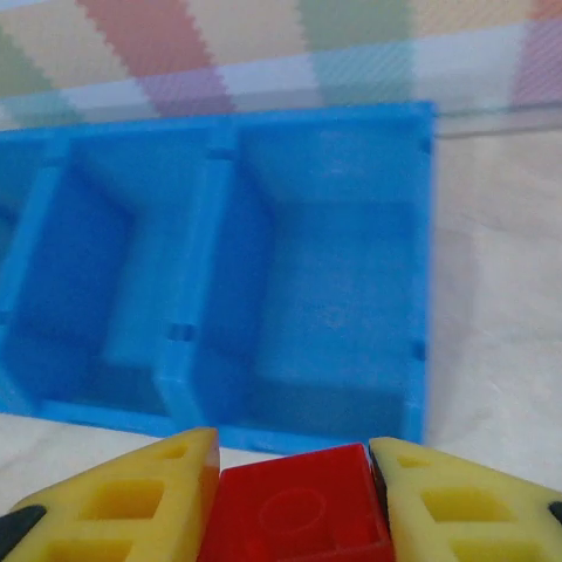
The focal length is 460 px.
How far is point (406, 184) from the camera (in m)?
0.370
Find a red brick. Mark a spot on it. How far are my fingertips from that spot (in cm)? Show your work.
Where the fingertips would meet: pixel (295, 455), depth ≈ 9.3 cm
Red brick: pixel (288, 515), depth ≈ 7.2 cm
Ahead = object depth - fingertip depth = 7.2 - 9.3 = -2.1 cm
Right of the fingertips ≈ -0.1 cm
Down from the fingertips ≈ 0.2 cm
Total distance = √(ahead² + right² + down²) = √((-2.1)² + (-0.1)² + 0.2²) = 2.1 cm
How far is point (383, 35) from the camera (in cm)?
37.8
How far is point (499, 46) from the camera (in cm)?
37.7
